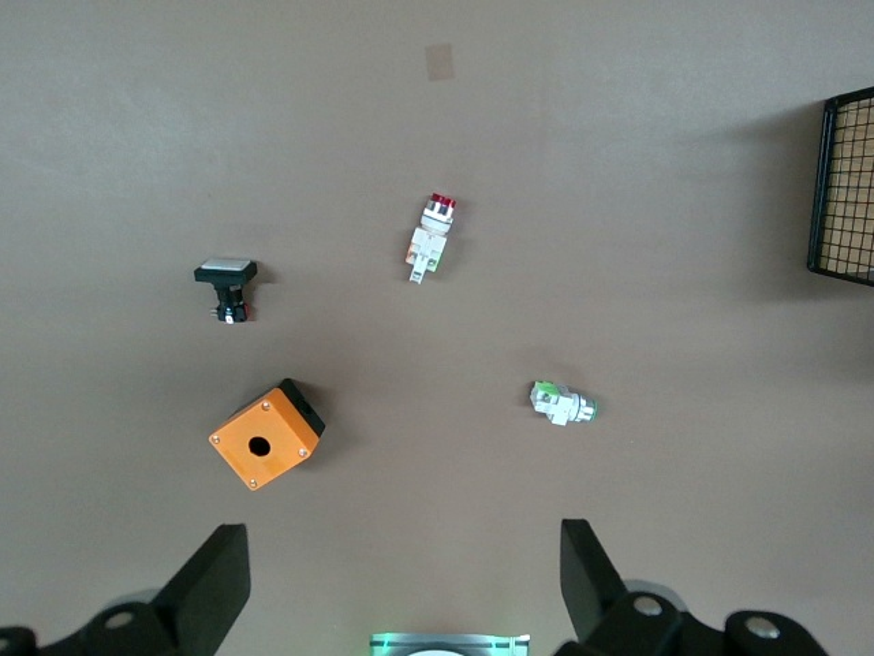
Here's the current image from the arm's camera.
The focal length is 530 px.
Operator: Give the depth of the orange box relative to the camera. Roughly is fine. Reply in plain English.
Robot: The orange box appears at a camera distance of 0.51 m.
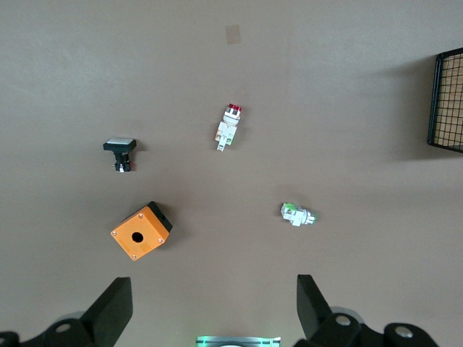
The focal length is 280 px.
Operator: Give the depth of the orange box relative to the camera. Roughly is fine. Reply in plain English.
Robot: The orange box appears at a camera distance of 0.51 m.
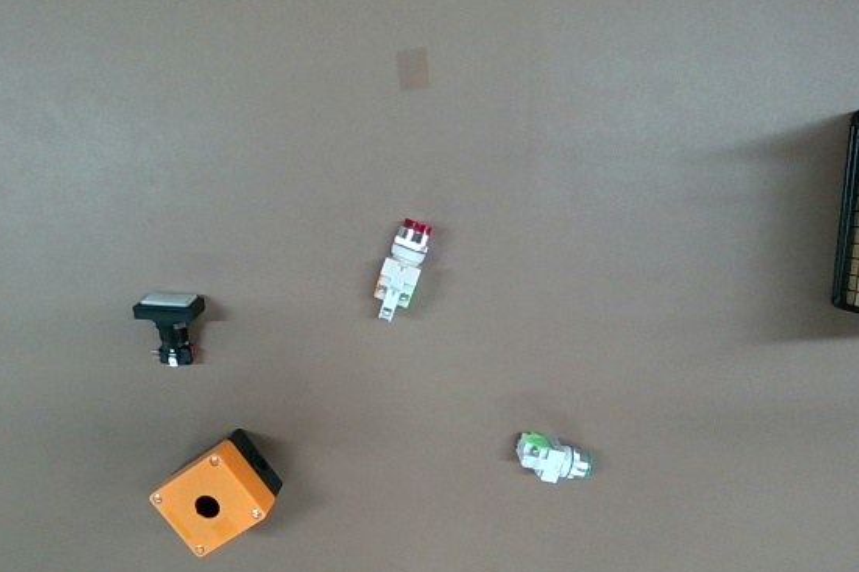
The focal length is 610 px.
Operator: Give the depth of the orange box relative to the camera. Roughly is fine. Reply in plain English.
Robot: The orange box appears at a camera distance of 0.51 m.
